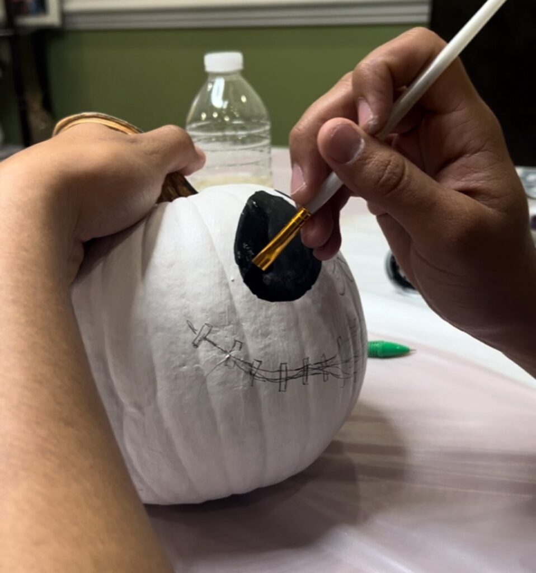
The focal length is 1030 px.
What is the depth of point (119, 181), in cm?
47.7
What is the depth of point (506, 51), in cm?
79.8
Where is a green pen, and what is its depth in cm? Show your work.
Pixel: (386, 350)
Endpoints: (368, 348), (411, 351)
Span in pixels = sqrt((411 - 368)^2 + (351 - 348)^2) = 43 px
True span: about 2.6 cm
Depth = focal length * true span / span in pixels = 1030 * 2.6 / 43 = 62.3 cm
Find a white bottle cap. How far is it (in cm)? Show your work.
Pixel: (224, 62)
Endpoints: (204, 62), (243, 61)
Span in pixels = sqrt((243 - 204)^2 + (62 - 61)^2) = 39 px
True span: about 3.1 cm
Depth = focal length * true span / span in pixels = 1030 * 3.1 / 39 = 81.9 cm
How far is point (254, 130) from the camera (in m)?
1.011
